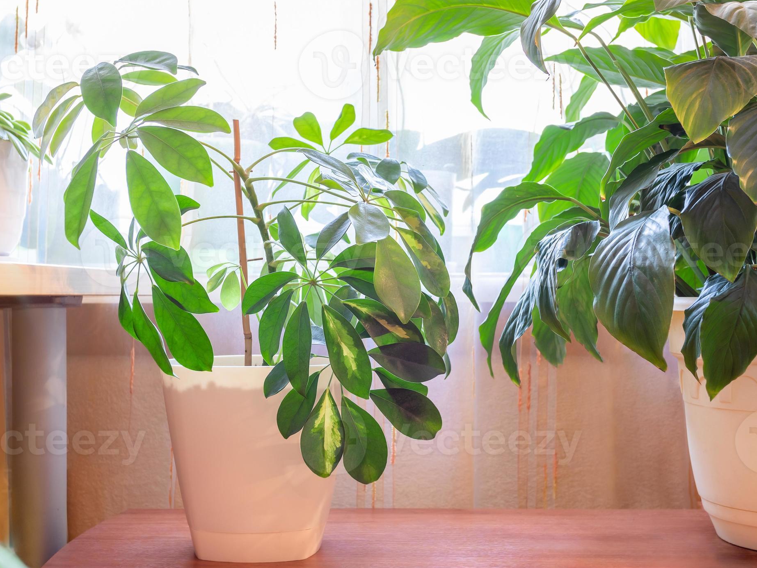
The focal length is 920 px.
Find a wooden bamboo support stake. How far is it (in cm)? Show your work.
Pixel: (241, 250)
Opposite edges: (234, 120), (246, 364)
Size in pixels = sqrt((246 - 234)^2 + (364 - 120)^2) = 244 px
Actual size: about 23.6 cm
Depth = focal length * actual size / size in pixels = 920 * 23.6 / 244 = 89.0 cm
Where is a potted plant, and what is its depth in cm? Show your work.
Pixel: (291, 290)
Opposite edges: (168, 55), (320, 540)
Size in pixels = sqrt((320 - 168)^2 + (540 - 55)^2) = 508 px
Actual size: about 44.9 cm
Depth = focal length * actual size / size in pixels = 920 * 44.9 / 508 = 81.3 cm
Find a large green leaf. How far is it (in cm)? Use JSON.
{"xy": [456, 8], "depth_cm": 92.0}
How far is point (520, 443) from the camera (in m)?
1.19
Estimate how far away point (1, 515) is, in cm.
105.6
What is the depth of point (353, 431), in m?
0.81
